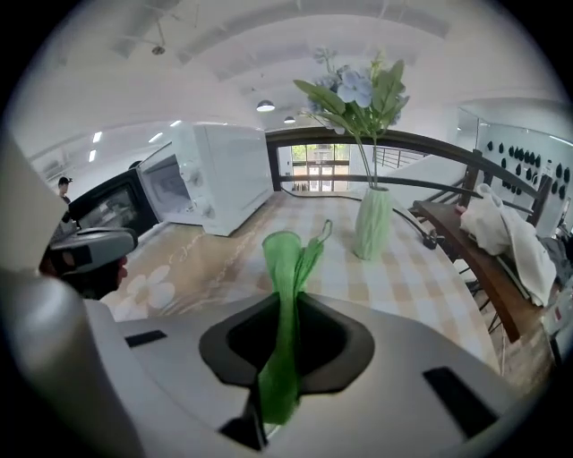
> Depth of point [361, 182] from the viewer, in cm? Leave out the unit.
61.2
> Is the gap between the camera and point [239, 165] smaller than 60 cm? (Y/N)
Y.
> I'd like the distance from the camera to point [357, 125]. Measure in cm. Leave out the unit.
14.3
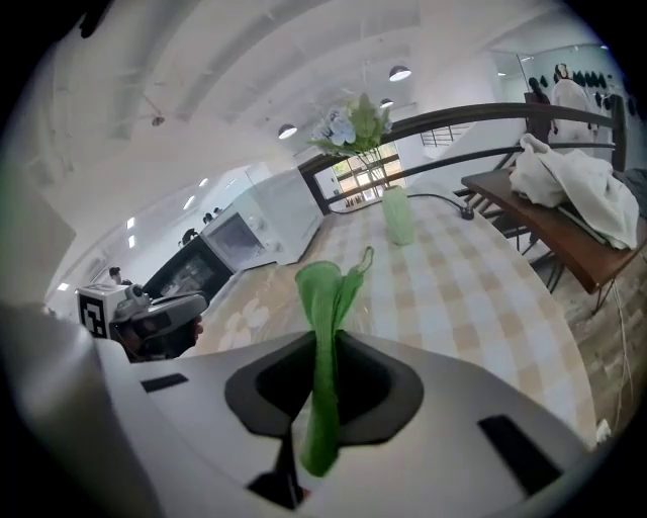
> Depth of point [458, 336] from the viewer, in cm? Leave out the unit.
14.1
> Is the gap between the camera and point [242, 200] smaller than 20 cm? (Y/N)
N.
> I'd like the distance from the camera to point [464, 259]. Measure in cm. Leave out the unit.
21.4
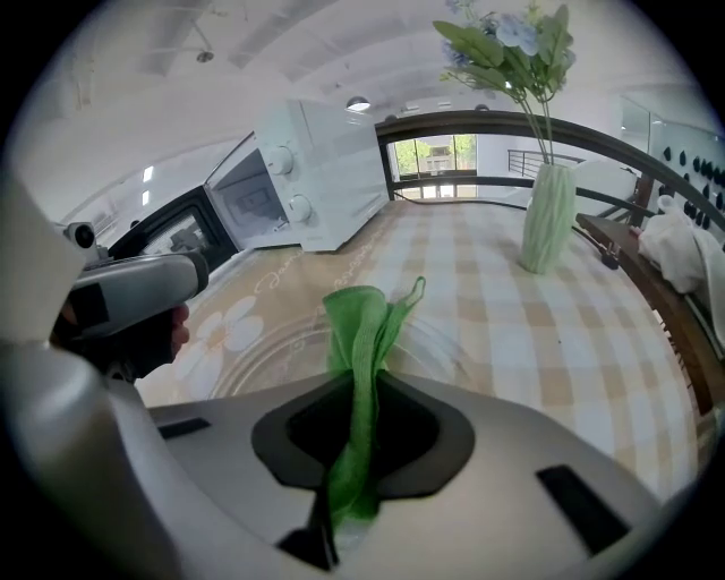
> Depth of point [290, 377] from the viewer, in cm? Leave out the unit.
13.9
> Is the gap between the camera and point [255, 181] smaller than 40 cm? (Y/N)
N.
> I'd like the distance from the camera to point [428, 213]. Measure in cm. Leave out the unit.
37.6
